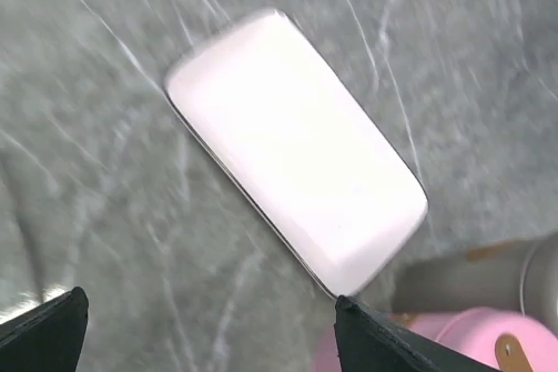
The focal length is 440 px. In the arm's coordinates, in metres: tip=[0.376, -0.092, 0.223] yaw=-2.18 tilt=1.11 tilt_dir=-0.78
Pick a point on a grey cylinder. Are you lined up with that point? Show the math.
Grey cylinder: at (533, 277)
Going straight down, the gripper lands at: (137, 322)
Gap right in the image ≈ 0.250 m
Gap up in the image ≈ 0.031 m
Image right, in the arm's axes = (cos(yaw), sin(yaw)) = (cos(-2.18), sin(-2.18)) = (-0.572, -0.820)
Image up, in the arm's axes = (-sin(yaw), cos(yaw)) = (0.820, -0.572)
Move = gap right × image right + gap up × image up = 0.250 × (-0.572, -0.820) + 0.031 × (0.820, -0.572) = (-0.118, -0.223) m
New position = tip + move = (0.376, -0.092) + (-0.118, -0.223) = (0.258, -0.315) m
Distance to move = √((-0.118)² + (-0.223)²) = 0.252 m
Lined up (within 0.02 m)? 0.252 ≥ 0.02, so no
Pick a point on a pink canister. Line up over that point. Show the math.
Pink canister: at (508, 342)
Going straight down, the gripper lands at: (137, 322)
Gap right in the image ≈ 0.199 m
Gap up in the image ≈ -0.013 m
Image right, in the arm's axes = (cos(yaw), sin(yaw)) = (cos(-2.18), sin(-2.18)) = (-0.572, -0.820)
Image up, in the arm's axes = (-sin(yaw), cos(yaw)) = (0.820, -0.572)
Move = gap right × image right + gap up × image up = 0.199 × (-0.572, -0.820) + (-0.013) × (0.820, -0.572) = (-0.124, -0.156) m
New position = tip + move = (0.376, -0.092) + (-0.124, -0.156) = (0.252, -0.248) m
Distance to move = √((-0.124)² + (-0.156)²) = 0.199 m
Lined up before the move (within 0.02 m)? 0.199 ≥ 0.02, so no
